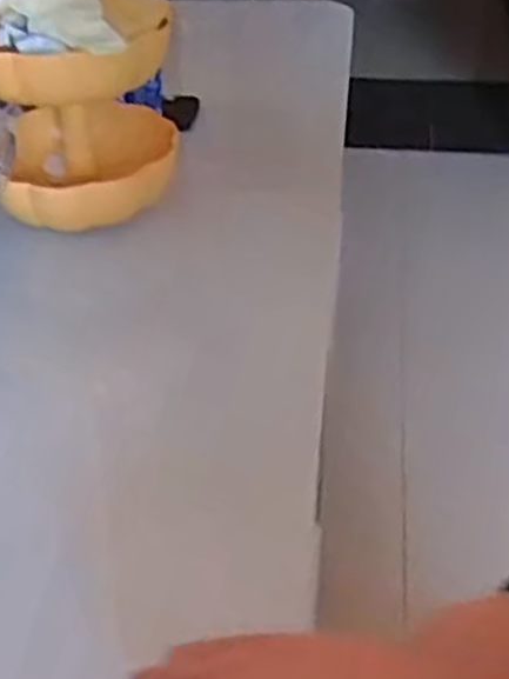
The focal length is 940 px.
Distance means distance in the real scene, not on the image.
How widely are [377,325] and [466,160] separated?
44.9 cm

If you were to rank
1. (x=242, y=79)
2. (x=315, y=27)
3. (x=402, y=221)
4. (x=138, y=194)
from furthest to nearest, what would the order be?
(x=402, y=221)
(x=315, y=27)
(x=242, y=79)
(x=138, y=194)

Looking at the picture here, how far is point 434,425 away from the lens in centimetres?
192.2

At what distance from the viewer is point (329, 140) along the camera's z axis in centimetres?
128.1

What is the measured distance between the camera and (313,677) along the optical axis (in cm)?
36.4

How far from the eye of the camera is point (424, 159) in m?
2.06

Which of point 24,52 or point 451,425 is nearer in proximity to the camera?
point 24,52

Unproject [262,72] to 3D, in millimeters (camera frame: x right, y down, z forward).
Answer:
(11, -342, 1180)

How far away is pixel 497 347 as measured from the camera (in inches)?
76.52

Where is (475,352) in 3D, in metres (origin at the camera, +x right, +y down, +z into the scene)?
(0.442, 0.022, 1.940)

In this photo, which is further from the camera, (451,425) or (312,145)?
(451,425)

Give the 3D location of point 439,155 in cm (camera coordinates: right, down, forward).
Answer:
(40.7, -40.9, 209.1)

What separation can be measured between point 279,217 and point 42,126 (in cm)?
54.5

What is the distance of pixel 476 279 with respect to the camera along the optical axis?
193.0 cm

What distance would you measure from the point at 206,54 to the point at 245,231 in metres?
0.31

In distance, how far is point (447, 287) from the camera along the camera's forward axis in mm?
1927

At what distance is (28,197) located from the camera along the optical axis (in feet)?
2.52

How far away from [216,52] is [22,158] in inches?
13.69

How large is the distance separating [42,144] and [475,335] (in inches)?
48.87

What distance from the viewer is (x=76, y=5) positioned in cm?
74.8

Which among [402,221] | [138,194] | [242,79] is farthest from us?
[402,221]

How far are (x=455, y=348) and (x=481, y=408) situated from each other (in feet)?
0.42
